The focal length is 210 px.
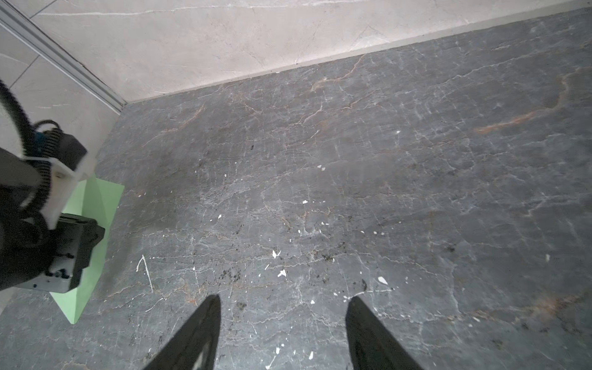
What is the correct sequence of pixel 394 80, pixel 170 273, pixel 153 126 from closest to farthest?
1. pixel 170 273
2. pixel 394 80
3. pixel 153 126

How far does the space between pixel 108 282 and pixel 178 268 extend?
0.15m

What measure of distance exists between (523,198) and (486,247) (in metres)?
0.06

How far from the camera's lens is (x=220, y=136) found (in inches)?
15.69

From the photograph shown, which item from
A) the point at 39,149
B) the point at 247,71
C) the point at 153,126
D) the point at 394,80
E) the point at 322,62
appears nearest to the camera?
the point at 39,149

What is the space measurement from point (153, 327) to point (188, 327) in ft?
0.96

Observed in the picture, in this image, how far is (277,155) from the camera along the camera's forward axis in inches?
13.15

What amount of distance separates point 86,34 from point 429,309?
808 millimetres

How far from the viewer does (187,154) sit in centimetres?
40.7

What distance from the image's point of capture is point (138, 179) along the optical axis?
42.7 centimetres

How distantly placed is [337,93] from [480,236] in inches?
10.09

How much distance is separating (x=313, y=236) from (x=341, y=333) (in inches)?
3.82

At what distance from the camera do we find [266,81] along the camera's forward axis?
16.68 inches

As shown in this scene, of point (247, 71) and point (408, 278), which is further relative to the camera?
point (247, 71)

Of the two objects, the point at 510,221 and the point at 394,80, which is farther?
the point at 394,80

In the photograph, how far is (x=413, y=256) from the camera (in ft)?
0.73

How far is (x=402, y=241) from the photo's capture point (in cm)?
23.1

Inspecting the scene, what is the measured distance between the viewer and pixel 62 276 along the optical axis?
0.631 ft

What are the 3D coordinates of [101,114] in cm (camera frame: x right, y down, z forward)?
(-60.3, -20.6, 61.0)

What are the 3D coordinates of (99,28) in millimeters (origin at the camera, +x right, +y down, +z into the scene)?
(-445, -333, 447)

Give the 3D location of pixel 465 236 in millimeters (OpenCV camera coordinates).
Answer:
(167, 48, 217)

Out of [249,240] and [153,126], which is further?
[153,126]

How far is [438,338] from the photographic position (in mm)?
191
